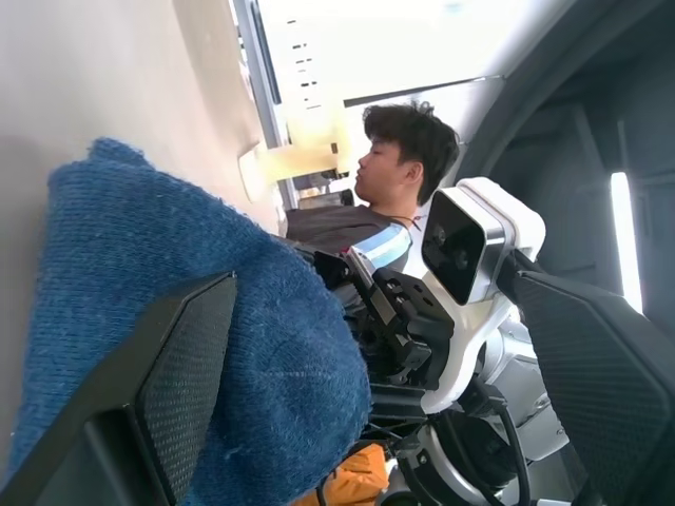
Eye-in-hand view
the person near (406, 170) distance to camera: 93.2 cm
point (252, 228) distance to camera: 11.4 cm
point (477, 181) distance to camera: 17.7 cm
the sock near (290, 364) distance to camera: 10.8 cm
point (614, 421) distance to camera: 6.4 cm
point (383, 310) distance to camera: 17.9 cm
